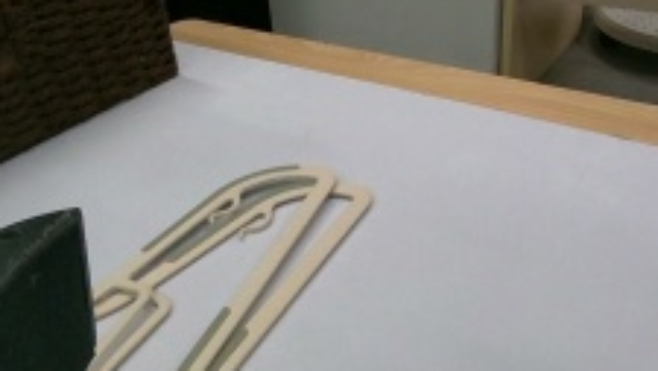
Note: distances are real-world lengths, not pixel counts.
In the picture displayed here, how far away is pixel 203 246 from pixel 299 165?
102 mm

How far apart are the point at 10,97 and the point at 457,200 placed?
0.342 metres

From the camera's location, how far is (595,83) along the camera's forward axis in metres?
1.759

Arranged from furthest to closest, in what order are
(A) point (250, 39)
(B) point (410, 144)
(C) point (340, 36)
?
1. (C) point (340, 36)
2. (A) point (250, 39)
3. (B) point (410, 144)

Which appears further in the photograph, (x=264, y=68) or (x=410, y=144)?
(x=264, y=68)

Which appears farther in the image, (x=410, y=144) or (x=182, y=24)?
(x=182, y=24)

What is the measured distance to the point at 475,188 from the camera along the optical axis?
40.6 cm

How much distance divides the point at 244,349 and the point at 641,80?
172.4 centimetres

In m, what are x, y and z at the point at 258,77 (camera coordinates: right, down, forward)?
(-0.064, -0.099, 0.582)

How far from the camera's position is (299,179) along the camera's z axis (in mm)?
432

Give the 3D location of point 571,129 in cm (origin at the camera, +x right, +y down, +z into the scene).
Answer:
(17.2, -3.9, 45.1)

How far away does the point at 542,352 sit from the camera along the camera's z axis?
294 millimetres

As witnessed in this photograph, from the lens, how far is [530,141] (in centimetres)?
44.3

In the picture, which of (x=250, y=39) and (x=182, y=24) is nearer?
(x=250, y=39)

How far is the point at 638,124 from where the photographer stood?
480 millimetres

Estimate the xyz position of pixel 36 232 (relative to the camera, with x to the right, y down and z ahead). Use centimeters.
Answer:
(-3.8, 0.6, 8.1)

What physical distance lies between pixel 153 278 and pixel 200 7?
129.2 cm

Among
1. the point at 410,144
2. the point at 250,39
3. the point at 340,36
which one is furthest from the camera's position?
the point at 340,36

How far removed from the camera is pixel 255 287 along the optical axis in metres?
0.345

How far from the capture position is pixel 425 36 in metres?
1.666

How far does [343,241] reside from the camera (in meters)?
0.377

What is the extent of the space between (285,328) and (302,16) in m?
1.623

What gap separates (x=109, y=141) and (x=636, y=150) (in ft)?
1.275
